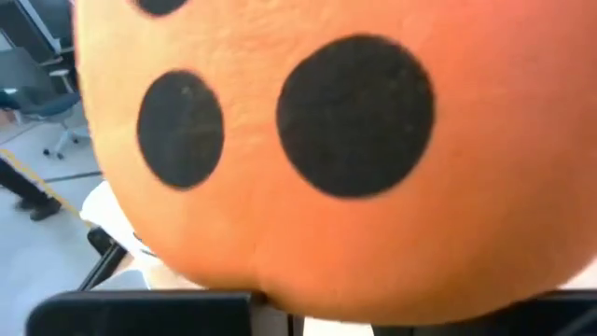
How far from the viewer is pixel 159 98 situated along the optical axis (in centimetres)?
5.8

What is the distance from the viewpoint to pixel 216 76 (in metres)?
0.055

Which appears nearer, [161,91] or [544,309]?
[544,309]

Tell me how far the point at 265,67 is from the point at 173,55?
0.063 ft

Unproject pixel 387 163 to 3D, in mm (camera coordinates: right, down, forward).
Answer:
(14, -1, 49)

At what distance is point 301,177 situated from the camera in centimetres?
5.2

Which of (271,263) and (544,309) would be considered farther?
(271,263)

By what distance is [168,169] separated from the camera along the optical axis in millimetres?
59

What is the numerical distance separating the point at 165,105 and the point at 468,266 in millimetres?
61

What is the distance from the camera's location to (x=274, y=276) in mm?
56

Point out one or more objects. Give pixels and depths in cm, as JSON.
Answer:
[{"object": "die", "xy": [308, 148], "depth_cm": 5.2}]

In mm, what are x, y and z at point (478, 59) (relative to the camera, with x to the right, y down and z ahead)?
(27, -17, 45)

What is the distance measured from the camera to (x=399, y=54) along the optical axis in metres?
0.047

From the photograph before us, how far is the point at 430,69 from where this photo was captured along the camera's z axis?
47 millimetres

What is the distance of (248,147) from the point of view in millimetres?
54

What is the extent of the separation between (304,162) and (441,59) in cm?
2.7
